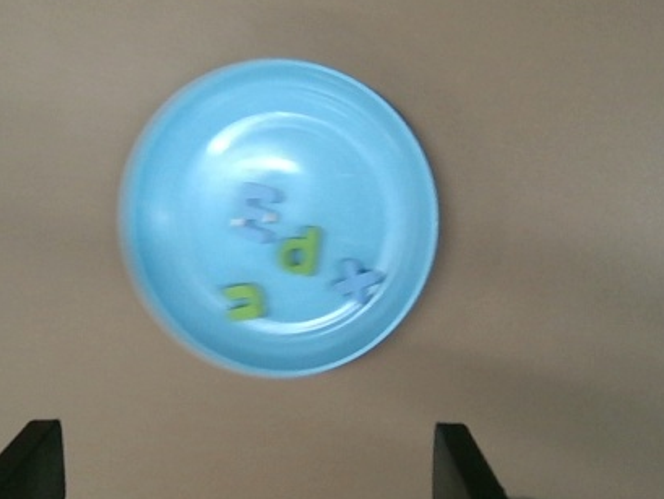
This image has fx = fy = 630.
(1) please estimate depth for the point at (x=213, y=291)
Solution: 41.8 cm
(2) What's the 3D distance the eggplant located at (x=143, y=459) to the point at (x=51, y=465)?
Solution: no eggplant in view
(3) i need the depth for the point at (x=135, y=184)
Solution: 39.8 cm
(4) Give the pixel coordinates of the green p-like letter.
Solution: (x=299, y=252)
